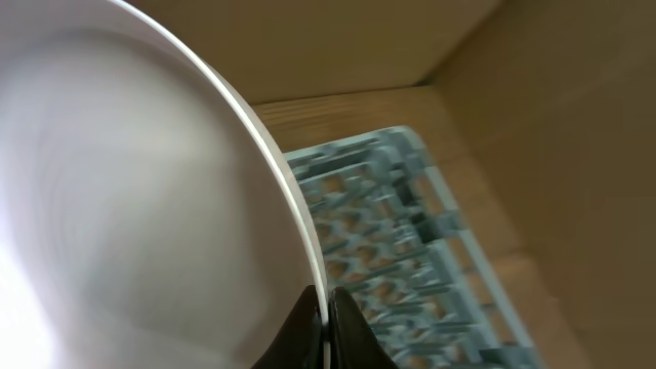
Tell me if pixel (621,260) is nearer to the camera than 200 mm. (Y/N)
N
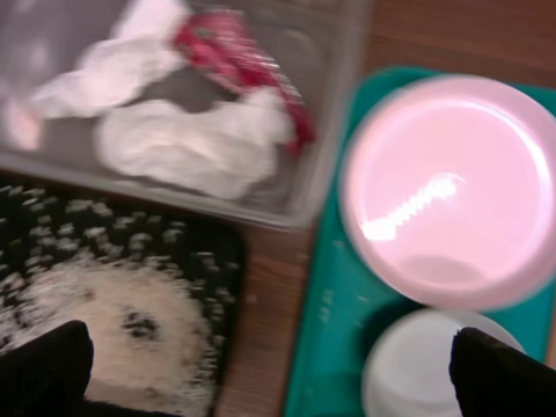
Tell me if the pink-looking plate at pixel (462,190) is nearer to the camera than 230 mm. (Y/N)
N
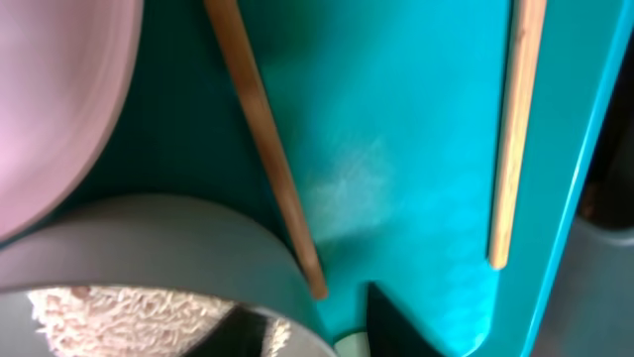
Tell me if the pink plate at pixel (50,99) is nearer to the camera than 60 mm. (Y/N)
N
